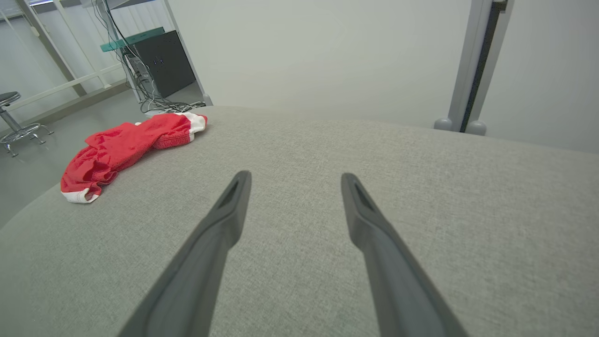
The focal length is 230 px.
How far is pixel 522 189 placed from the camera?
21.2 cm

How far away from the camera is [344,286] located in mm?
167

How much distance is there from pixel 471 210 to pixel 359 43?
510 millimetres

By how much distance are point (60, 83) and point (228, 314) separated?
11.376 ft

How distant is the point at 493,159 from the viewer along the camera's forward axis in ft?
0.84

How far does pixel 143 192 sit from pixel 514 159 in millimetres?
460

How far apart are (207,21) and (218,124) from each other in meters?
0.59

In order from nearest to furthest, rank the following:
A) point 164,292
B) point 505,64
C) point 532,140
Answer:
1. point 164,292
2. point 505,64
3. point 532,140

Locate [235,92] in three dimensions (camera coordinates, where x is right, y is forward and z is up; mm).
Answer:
(-260, 957, 303)

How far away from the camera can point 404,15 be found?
1.598ft

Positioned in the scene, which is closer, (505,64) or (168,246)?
(168,246)

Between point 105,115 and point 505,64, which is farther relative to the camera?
point 105,115

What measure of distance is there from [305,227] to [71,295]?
0.764 ft

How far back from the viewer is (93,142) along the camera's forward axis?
403 mm

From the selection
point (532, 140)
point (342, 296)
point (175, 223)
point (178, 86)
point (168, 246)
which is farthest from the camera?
point (178, 86)

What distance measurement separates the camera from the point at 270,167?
299mm

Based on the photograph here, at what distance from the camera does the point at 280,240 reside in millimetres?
207

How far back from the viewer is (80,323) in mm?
186

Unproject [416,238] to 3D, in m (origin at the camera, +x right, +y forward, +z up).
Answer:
(0.097, 0.186, -0.060)

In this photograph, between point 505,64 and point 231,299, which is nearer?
point 231,299

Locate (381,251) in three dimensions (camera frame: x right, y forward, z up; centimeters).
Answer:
(2.6, 7.1, -2.6)

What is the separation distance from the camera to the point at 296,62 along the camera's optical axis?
0.71 metres

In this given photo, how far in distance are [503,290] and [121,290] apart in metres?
0.30
